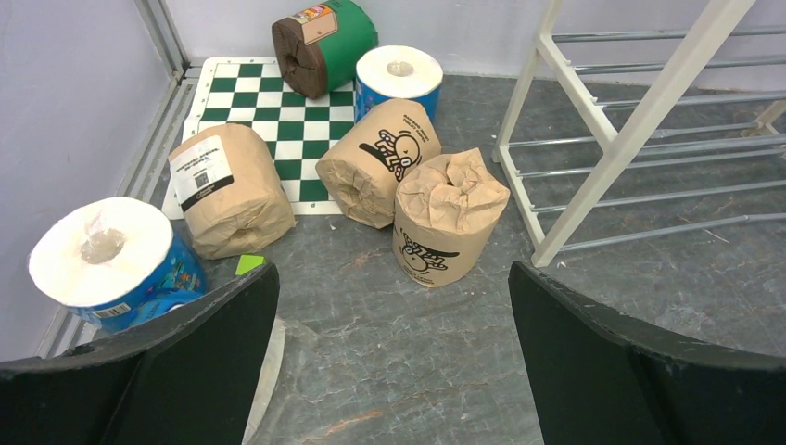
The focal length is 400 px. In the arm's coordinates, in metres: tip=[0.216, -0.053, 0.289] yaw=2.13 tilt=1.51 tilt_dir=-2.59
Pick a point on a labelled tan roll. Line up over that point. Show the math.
Labelled tan roll: at (391, 141)
Where the gripper would land: (377, 419)
Gap right in the picture ≈ 0.007 m
Gap up in the picture ≈ 0.259 m
Picture right, in the arm's axes = (cos(yaw), sin(yaw)) = (cos(2.13), sin(2.13)) = (-0.531, 0.848)
Picture up, in the arm's axes = (-sin(yaw), cos(yaw)) = (-0.848, -0.531)
Move = gap right × picture right + gap up × picture up = 0.007 × (-0.531, 0.848) + 0.259 × (-0.848, -0.531) = (-0.223, -0.132) m
Target = tip + move = (0.216, -0.053) + (-0.223, -0.132) = (-0.007, -0.185) m
Distance to move = √((-0.223)² + (-0.132)²) = 0.259 m
Lined up to begin with (within 0.02 m)? 0.259 ≥ 0.02, so no
